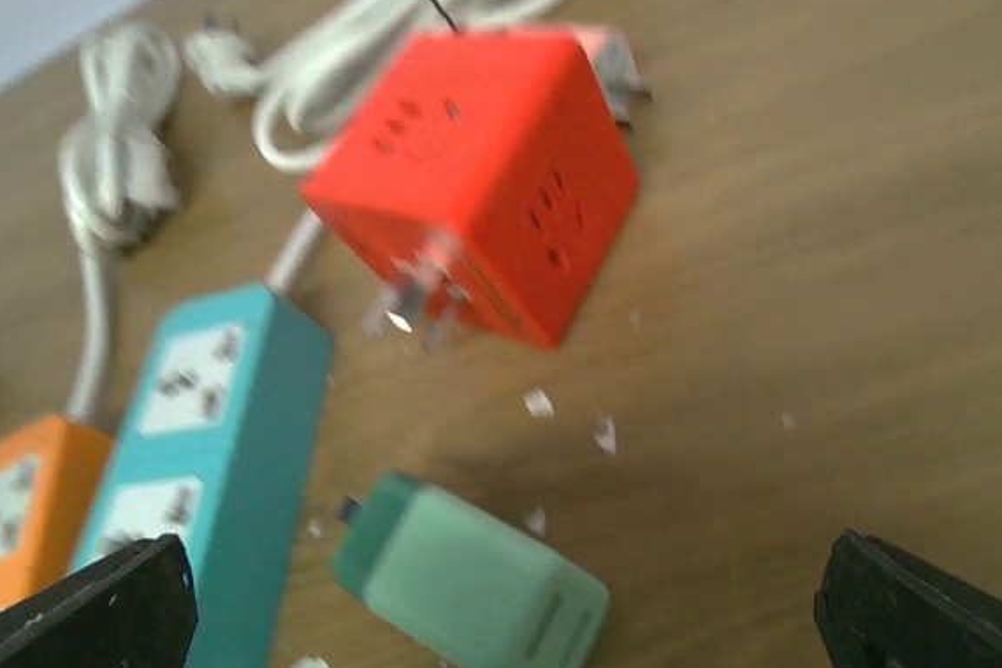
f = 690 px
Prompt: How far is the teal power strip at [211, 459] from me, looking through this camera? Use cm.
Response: Approximately 18.5 cm.

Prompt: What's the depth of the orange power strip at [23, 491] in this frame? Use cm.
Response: Approximately 21.5 cm.

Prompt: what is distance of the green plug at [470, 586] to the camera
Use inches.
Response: Approximately 4.9 in.

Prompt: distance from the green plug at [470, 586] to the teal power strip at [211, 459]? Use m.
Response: Approximately 0.096 m.

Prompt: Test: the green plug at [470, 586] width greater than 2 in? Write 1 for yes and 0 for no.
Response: 0

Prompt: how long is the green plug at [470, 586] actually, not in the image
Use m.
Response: Approximately 0.056 m.

